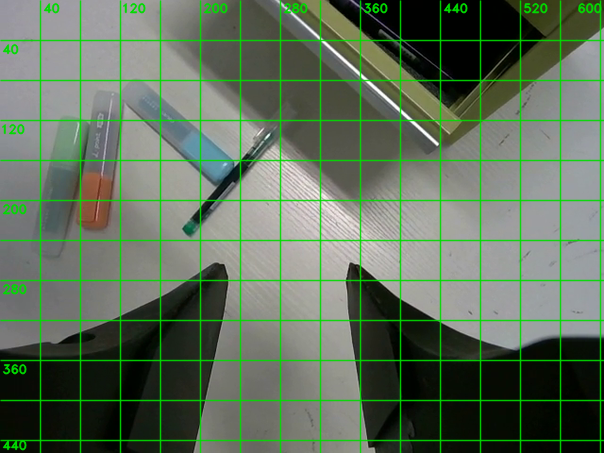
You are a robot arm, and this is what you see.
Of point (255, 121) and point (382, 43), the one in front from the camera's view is point (382, 43).
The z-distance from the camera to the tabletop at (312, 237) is 32 centimetres.
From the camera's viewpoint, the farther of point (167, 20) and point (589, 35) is point (167, 20).
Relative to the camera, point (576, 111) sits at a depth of 33 centimetres.
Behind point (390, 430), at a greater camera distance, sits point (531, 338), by 23 centimetres.
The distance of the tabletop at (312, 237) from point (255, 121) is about 11 centimetres.
